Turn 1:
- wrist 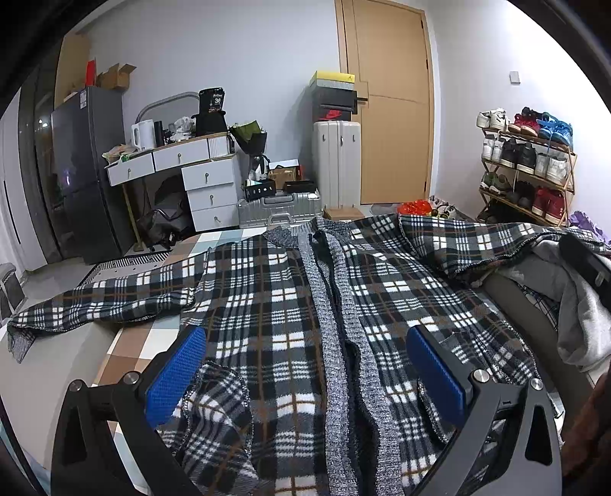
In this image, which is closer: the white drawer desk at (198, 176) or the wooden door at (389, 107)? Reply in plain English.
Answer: Between the white drawer desk at (198, 176) and the wooden door at (389, 107), the one more in the foreground is the white drawer desk.
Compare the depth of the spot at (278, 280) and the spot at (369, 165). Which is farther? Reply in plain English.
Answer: Of the pair the spot at (278, 280) and the spot at (369, 165), the one farther out is the spot at (369, 165).
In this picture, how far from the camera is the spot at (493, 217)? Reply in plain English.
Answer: Measured from the camera, the spot at (493, 217) is 3.7 feet away.
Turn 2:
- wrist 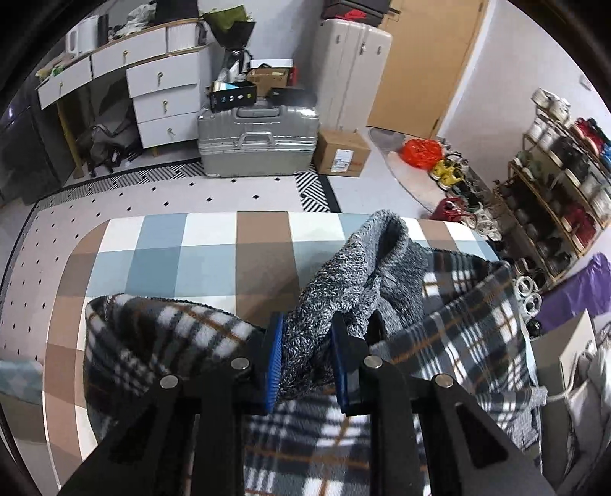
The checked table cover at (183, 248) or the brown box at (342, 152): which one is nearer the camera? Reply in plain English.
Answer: Between the checked table cover at (183, 248) and the brown box at (342, 152), the lens is nearest to the checked table cover.
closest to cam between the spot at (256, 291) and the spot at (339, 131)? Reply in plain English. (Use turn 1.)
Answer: When the spot at (256, 291) and the spot at (339, 131) are compared by distance to the camera, the closer is the spot at (256, 291).
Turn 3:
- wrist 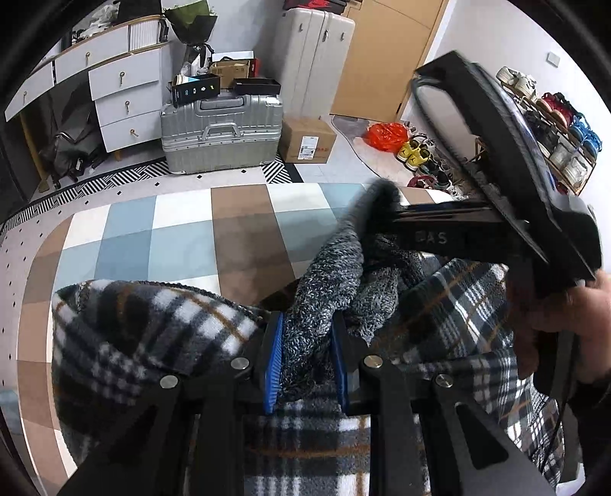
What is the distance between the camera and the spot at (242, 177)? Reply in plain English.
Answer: The photo places the spot at (242, 177) at a depth of 3.0 feet.
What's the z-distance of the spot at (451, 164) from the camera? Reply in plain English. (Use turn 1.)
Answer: Along the camera's viewing axis, the spot at (451, 164) is 5.4 feet out.
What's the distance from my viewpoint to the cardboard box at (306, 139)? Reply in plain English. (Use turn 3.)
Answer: The z-distance from the camera to the cardboard box at (306, 139) is 3.2 feet.
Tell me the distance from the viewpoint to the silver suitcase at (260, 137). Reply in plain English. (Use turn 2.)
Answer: Relative to the camera, the silver suitcase at (260, 137) sits at a depth of 2.8 feet.
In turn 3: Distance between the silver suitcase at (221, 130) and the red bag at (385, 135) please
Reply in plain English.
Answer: The distance from the silver suitcase at (221, 130) to the red bag at (385, 135) is 3.2 feet.
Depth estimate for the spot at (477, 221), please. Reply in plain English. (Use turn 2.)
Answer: The estimated depth of the spot at (477, 221) from the camera is 3.2 feet.
